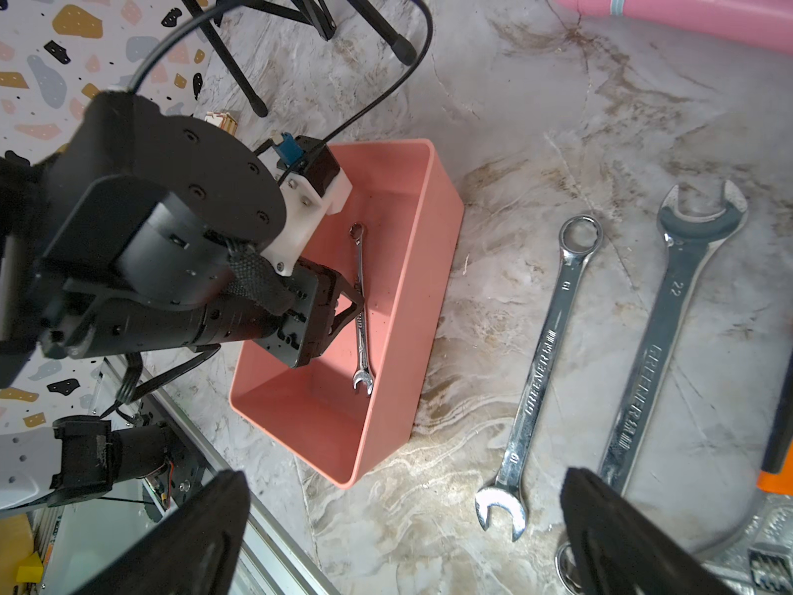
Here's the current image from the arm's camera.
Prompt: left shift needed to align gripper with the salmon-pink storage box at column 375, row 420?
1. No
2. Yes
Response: 2

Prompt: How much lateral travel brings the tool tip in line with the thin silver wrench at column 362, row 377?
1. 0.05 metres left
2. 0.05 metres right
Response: 1

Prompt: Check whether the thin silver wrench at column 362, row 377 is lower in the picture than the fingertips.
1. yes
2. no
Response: 2

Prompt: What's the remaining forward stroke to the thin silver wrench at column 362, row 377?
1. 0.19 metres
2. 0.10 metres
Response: 1

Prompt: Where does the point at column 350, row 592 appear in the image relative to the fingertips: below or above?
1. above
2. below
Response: 2

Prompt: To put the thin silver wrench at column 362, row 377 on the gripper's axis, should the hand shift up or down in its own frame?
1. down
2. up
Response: 1

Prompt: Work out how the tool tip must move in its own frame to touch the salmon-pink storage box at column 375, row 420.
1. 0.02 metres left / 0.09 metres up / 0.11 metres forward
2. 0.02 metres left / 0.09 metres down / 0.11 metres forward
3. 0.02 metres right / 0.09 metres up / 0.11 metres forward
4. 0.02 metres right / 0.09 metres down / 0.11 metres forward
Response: 2

